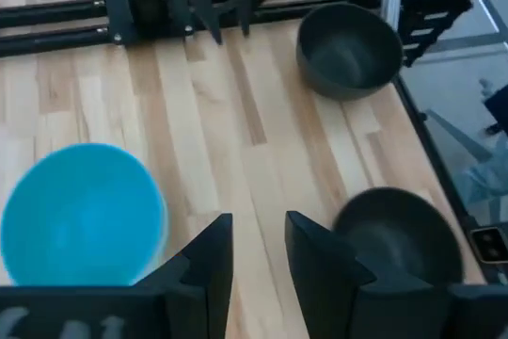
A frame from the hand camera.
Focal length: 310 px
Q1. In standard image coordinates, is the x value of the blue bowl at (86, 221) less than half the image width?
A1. yes

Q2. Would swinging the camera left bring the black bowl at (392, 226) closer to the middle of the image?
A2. no

